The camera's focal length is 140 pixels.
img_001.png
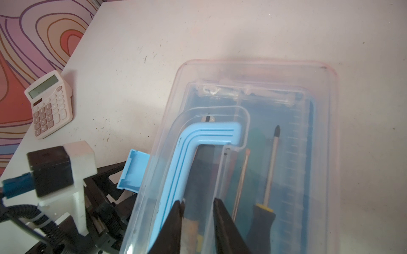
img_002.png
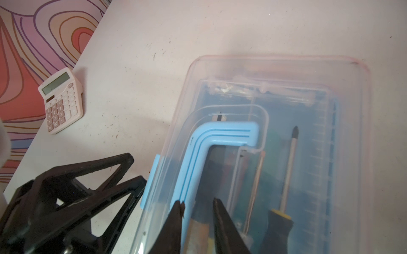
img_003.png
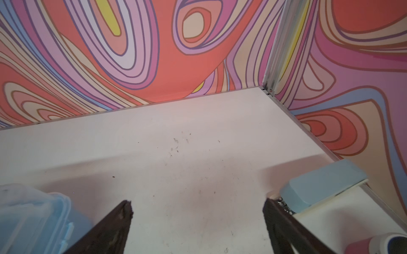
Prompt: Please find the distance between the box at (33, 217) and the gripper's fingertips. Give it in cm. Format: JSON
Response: {"value_cm": 19.3}

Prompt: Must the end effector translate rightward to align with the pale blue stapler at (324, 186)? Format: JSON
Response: {"value": true}

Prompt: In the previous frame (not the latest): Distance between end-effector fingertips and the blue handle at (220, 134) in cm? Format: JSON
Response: {"value_cm": 6.5}

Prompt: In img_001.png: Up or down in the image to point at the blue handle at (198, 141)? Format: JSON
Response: {"value": "up"}

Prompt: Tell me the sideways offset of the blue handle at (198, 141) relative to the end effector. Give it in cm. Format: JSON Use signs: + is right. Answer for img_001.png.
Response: {"right_cm": 0.5}

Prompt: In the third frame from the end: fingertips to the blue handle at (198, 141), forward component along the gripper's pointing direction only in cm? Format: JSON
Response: {"value_cm": 5.6}

